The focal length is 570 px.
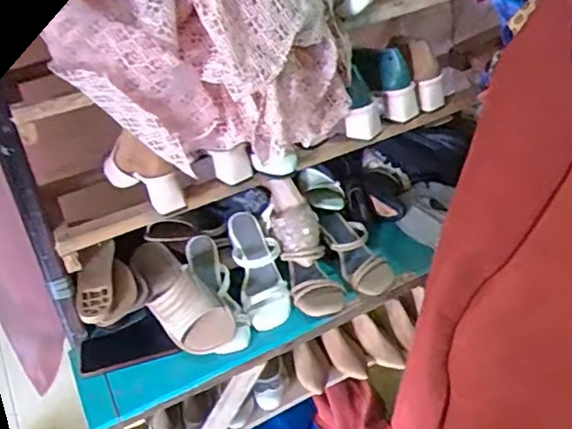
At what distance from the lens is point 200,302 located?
94.1cm

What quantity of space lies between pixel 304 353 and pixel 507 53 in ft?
2.54

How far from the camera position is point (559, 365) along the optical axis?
3.165ft

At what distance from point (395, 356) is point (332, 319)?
1.311ft

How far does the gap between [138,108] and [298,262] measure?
16.39 inches

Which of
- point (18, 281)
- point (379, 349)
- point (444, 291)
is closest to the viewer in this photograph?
point (18, 281)

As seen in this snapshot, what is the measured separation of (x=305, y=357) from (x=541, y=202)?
661mm

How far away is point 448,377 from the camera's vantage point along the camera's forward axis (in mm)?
1124

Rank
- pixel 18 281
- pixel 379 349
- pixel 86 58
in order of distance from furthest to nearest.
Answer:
pixel 379 349, pixel 18 281, pixel 86 58

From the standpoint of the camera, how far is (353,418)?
4.368ft

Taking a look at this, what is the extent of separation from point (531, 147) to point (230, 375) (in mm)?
591

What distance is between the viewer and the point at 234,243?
1043 mm

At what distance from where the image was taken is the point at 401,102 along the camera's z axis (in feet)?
3.24

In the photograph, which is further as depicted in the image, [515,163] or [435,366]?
[435,366]

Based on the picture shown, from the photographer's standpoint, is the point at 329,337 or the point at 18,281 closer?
the point at 18,281

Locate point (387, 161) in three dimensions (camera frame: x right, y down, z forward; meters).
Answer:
(0.206, -0.109, 1.161)

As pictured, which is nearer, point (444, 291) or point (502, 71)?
point (502, 71)

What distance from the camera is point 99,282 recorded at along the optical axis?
0.92 m

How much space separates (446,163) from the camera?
1168 mm

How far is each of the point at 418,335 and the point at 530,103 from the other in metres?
0.51

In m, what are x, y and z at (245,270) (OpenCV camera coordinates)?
(-0.071, 0.099, 1.005)

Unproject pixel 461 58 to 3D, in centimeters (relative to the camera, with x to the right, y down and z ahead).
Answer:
(35.6, -31.7, 115.9)

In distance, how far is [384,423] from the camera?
49.78 inches
